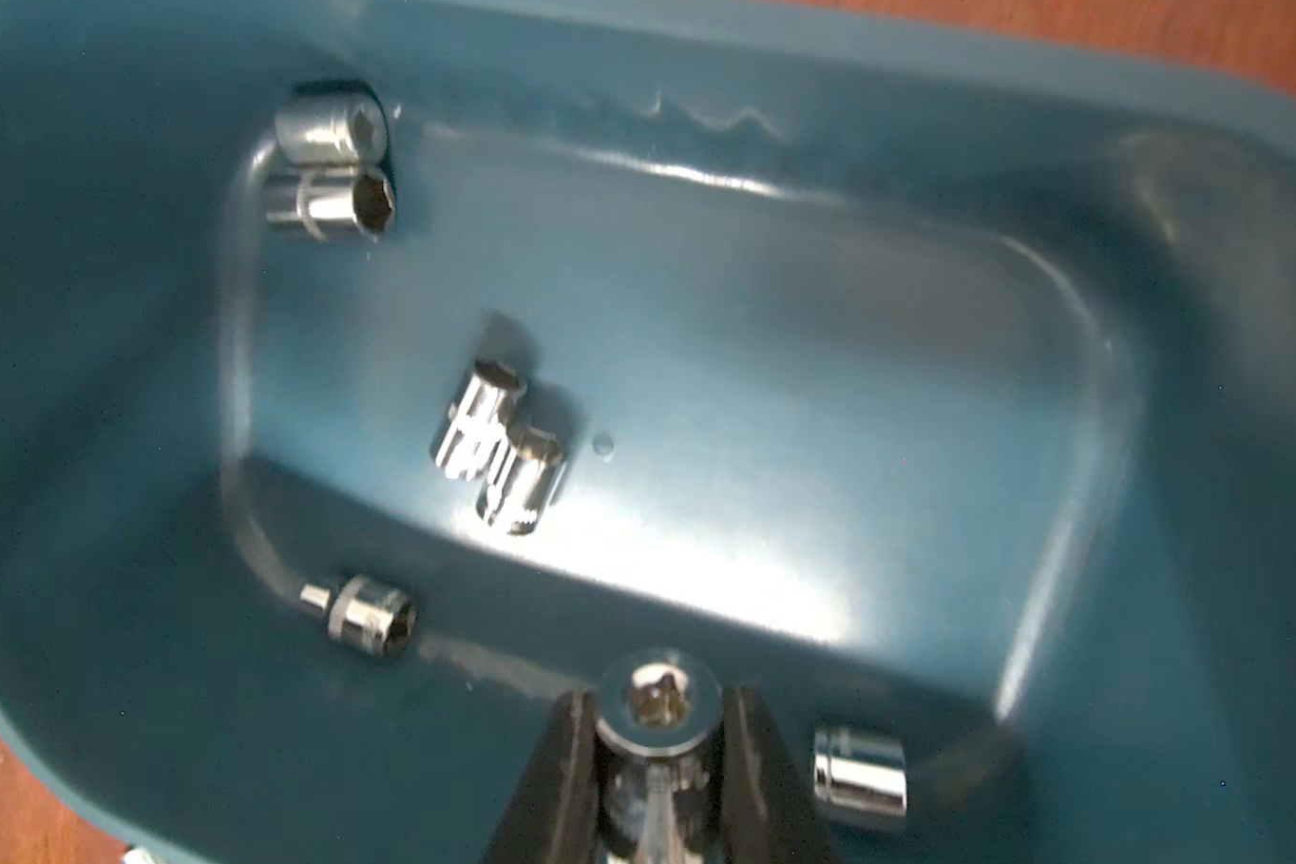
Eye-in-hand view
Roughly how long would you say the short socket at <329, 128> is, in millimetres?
25 mm

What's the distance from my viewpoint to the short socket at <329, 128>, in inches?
5.7 in

